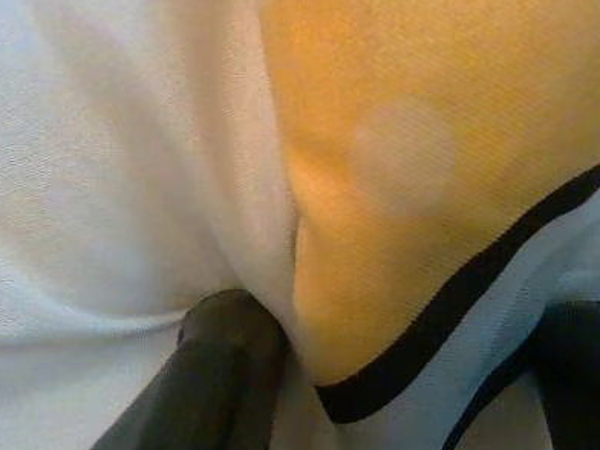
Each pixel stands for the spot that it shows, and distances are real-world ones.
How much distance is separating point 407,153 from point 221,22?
0.091 ft

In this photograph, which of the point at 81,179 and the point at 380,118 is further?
the point at 81,179

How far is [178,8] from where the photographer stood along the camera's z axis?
0.075 m

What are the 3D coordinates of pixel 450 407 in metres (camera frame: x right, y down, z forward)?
(0.020, 0.024, 0.080)

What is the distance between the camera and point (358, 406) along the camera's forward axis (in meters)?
0.078

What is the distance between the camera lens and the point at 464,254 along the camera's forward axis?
6.8 cm

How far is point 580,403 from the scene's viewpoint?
7.7 cm

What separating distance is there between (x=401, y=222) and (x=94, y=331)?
5.6cm

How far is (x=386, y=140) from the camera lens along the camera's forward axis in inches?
2.47

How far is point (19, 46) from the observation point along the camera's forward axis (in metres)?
0.080

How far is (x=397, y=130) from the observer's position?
62 millimetres

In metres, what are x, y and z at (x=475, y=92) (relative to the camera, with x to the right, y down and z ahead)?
(0.017, -0.013, 0.061)

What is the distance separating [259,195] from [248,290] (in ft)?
0.053

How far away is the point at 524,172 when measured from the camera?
64mm

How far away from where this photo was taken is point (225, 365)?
0.074m

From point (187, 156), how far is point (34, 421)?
0.189 feet

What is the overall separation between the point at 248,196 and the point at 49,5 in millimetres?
31

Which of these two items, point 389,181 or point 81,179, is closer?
point 389,181

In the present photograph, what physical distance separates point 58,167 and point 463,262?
54mm

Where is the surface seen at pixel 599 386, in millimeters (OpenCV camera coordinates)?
(37, 20, 73)

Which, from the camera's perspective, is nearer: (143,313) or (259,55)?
(259,55)
